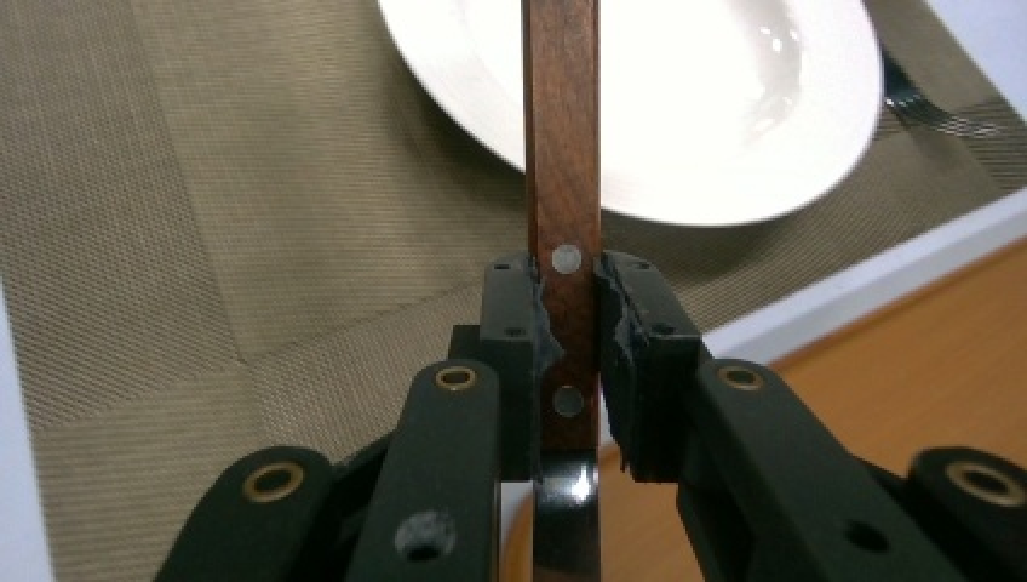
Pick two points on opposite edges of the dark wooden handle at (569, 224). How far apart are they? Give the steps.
Physical span ≈ 1.3 cm
Endpoints: (529, 225), (599, 224)
Span in pixels = √((599 − 529)² + (225 − 224)²) = 70 px
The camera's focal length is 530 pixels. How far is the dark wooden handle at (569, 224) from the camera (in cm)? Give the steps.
Depth = focal length × physical span / span in pixels = 530 × 1.3 / 70 = 9.8 cm
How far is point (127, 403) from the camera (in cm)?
15.4
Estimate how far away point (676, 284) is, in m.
0.206
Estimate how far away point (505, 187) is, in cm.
20.7
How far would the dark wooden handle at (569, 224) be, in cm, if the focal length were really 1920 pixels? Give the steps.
Depth = focal length × physical span / span in pixels = 1920 × 1.3 / 70 = 35.7 cm
